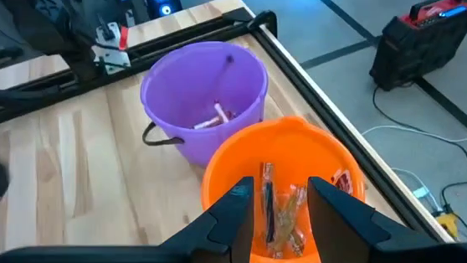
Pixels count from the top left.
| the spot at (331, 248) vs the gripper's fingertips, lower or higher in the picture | lower |
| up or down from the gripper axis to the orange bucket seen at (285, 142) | down |
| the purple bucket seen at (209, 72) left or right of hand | left |
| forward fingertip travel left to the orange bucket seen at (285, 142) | 0.226 meters |
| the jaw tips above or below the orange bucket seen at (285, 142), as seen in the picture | below |
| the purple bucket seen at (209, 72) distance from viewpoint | 0.460 meters |
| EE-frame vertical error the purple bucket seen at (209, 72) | 0.008 meters up |
